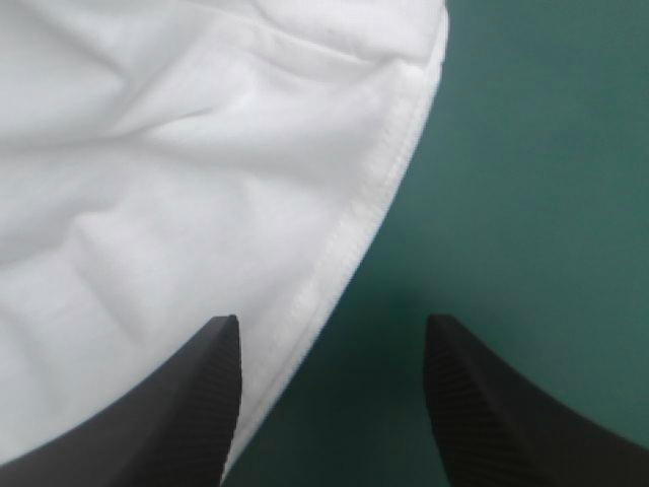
how to center the jaws on the stitched hem @ 355,224? left or right, up or down, how much
Measure in cm.
right by 0.8 cm, up by 2.2 cm
At what distance from the camera does the stitched hem @ 355,224 appear? Measure in cm.
14.3 cm
